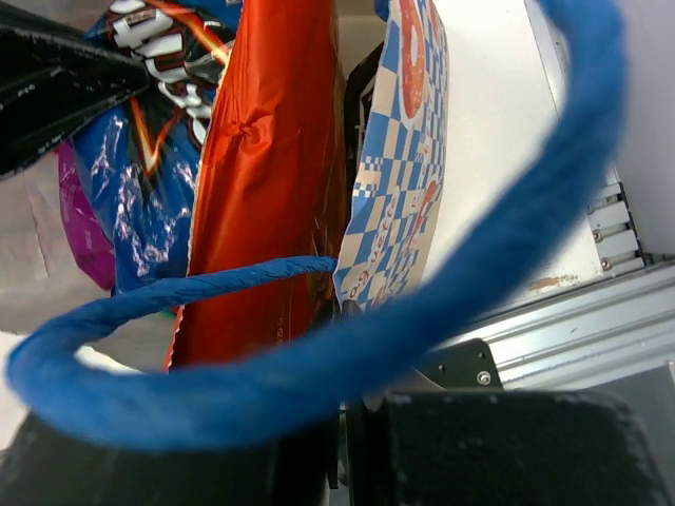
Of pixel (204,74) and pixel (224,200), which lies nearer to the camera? pixel (224,200)
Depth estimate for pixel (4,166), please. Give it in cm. 16.7 centimeters
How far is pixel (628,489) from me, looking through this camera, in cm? 2.9 centimeters
